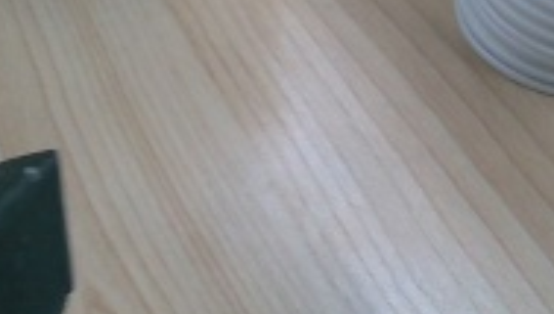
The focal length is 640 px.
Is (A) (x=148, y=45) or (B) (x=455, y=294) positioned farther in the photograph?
(A) (x=148, y=45)

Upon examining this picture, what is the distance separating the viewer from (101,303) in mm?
164

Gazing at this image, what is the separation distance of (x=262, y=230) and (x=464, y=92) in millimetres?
78

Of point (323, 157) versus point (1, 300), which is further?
point (323, 157)

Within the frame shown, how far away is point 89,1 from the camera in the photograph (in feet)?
0.730

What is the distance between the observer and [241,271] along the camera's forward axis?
0.168 meters

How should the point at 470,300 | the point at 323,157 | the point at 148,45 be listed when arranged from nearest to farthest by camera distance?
the point at 470,300 < the point at 323,157 < the point at 148,45

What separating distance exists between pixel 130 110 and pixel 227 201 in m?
0.045

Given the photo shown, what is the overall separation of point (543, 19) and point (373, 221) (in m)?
0.074

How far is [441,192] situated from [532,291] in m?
0.035

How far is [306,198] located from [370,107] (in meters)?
0.037

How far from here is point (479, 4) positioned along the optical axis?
0.196 meters

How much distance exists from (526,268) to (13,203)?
0.134 metres

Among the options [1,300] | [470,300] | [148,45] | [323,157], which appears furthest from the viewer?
[148,45]

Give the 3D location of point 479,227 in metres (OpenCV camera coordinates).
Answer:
(0.055, 0.019, 0.173)

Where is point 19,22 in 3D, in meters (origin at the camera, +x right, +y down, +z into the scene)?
(-0.088, -0.046, 0.218)

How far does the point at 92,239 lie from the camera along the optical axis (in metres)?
0.174

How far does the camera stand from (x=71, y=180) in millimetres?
184

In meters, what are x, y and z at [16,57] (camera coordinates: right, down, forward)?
(-0.085, -0.033, 0.209)

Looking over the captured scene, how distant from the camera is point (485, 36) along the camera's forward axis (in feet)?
0.648

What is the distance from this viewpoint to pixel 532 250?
0.169 metres

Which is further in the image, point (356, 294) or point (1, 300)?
point (356, 294)

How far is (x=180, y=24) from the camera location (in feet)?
0.706
